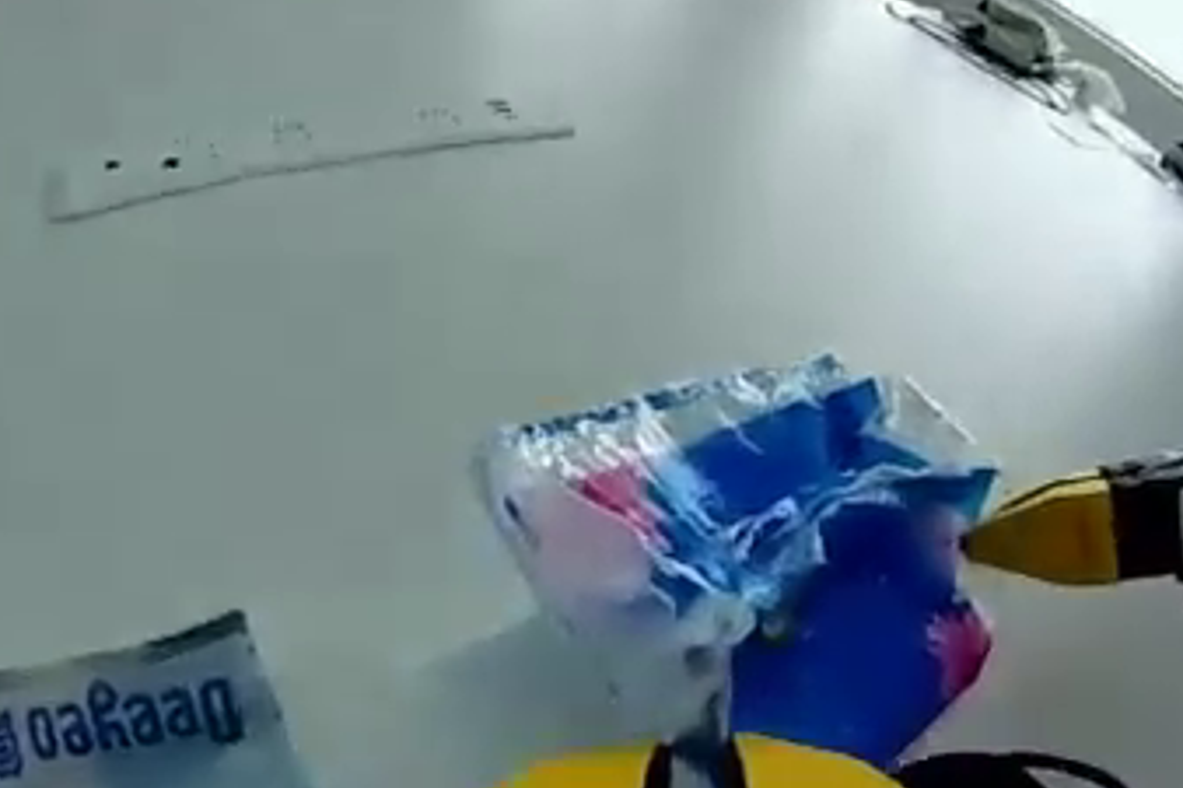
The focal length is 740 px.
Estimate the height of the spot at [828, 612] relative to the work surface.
about 56 millimetres
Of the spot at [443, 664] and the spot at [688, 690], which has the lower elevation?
the spot at [443, 664]
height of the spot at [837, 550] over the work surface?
about 62 millimetres
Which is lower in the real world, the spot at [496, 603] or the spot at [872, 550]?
the spot at [496, 603]
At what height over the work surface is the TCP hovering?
about 69 millimetres
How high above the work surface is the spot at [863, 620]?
about 55 millimetres
